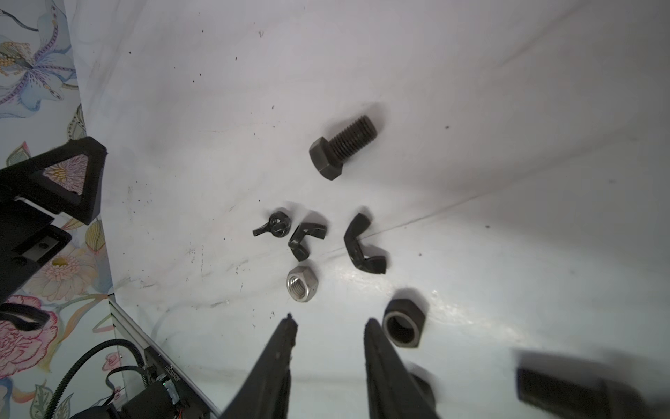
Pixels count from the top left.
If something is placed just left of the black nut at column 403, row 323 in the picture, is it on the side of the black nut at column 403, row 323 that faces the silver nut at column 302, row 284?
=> yes
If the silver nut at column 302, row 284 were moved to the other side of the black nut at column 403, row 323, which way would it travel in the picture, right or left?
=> right
